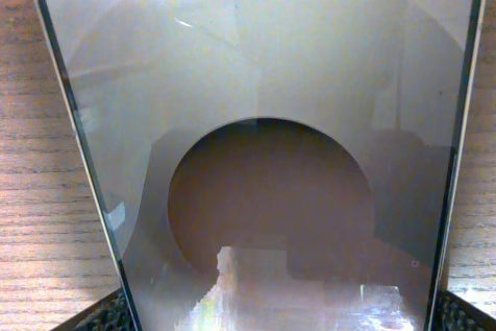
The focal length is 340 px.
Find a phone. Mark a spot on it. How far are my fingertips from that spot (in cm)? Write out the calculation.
Where the fingertips would meet: at (290, 308), depth ≈ 9.5 cm
Phone: at (269, 113), depth ≈ 6.7 cm
Forward = object depth - fingertip depth = 6.7 - 9.5 = -2.8 cm
Right of the fingertips ≈ -0.4 cm
Down from the fingertips ≈ -4.8 cm
Distance = sqrt(forward^2 + right^2 + down^2) = sqrt((-2.8)^2 + (-0.4)^2 + (-4.8)^2) = 5.6 cm
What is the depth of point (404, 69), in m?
0.064
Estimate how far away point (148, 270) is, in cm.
8.1
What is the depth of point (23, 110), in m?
0.075
